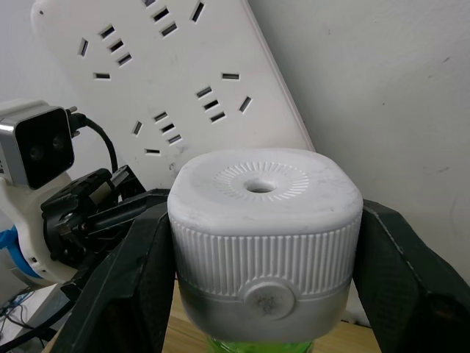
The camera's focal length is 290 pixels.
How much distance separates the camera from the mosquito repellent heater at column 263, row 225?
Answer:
Roughly 6.7 centimetres.
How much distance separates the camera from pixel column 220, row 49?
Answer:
Roughly 12.8 centimetres.
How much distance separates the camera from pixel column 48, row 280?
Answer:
Roughly 19.6 centimetres.
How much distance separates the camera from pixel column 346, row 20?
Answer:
Roughly 16.3 centimetres.
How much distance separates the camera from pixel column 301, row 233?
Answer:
Roughly 6.8 centimetres.
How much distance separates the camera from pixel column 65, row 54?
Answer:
Roughly 13.3 centimetres.
